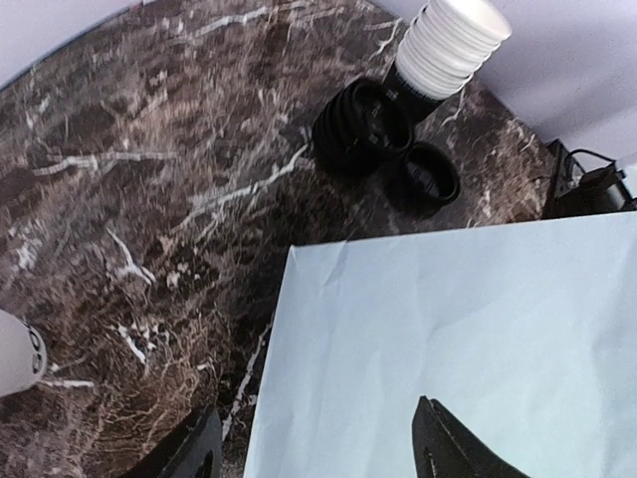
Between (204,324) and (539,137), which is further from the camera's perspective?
(539,137)

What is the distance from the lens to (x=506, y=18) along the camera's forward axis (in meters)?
0.482

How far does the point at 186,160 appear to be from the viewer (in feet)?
1.100

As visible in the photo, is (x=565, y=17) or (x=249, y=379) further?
(x=565, y=17)

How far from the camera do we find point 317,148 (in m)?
0.368

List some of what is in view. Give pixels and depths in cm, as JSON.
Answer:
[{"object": "single black lid", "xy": [430, 177], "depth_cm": 41.1}]

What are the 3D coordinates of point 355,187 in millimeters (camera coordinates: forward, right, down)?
(379, 51, -59)

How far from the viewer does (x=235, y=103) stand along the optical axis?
37.6cm

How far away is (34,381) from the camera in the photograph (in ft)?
0.698

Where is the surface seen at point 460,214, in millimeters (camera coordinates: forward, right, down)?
(411, 194, -33)

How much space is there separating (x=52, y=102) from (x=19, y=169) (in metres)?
0.098

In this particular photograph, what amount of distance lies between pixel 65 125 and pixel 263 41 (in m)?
0.289

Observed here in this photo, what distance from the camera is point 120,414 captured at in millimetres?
238

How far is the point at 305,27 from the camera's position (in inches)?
18.22

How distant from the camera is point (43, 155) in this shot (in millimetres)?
289

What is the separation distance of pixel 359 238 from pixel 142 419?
0.277 metres

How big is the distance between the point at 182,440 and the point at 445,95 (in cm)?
38.7

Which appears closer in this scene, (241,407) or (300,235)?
(241,407)
